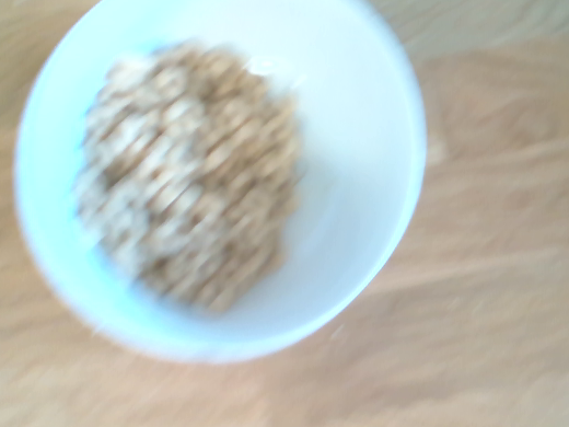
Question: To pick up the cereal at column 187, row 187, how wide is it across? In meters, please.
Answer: 0.090 meters

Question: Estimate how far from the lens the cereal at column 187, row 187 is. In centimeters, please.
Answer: 26.8 centimeters

